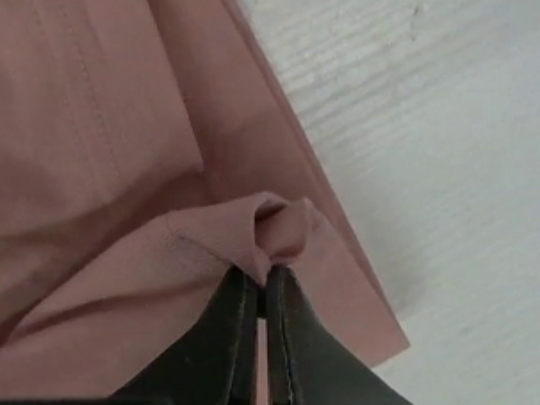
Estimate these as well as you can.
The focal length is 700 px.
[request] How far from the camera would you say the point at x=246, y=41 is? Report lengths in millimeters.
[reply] approx. 170mm
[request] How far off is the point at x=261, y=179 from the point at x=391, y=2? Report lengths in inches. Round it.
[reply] approx. 2in
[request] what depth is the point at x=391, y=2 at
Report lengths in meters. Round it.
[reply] approx. 0.17m
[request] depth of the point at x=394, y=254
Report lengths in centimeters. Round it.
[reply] approx. 21cm
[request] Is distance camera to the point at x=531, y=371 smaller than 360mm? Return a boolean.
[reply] true
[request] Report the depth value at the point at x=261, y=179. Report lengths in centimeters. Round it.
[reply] approx. 18cm
